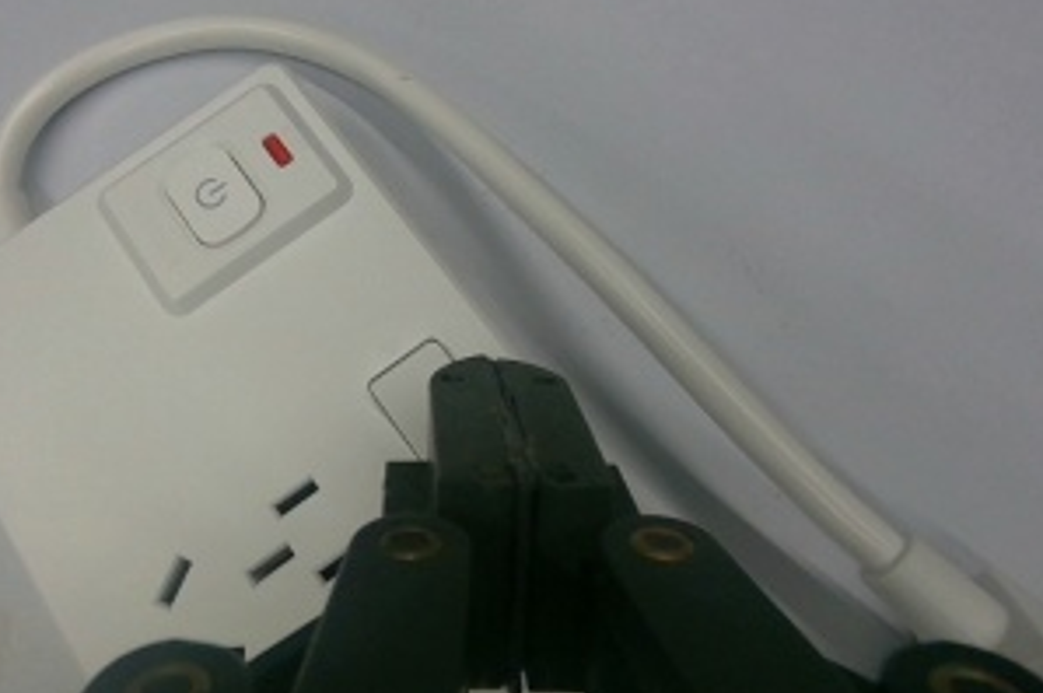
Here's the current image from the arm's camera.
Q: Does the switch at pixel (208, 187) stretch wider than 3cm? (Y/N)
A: N.
